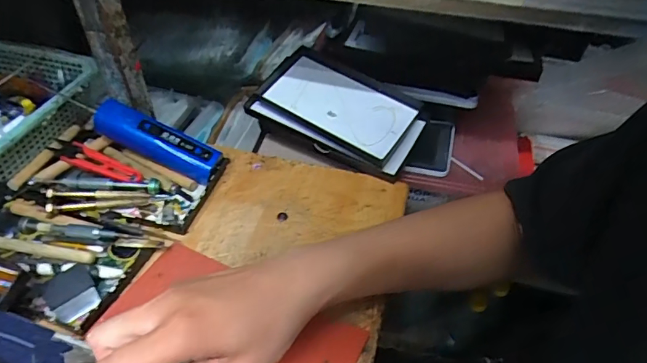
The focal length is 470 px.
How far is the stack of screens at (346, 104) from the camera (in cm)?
53.7
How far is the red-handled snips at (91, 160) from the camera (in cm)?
49.0
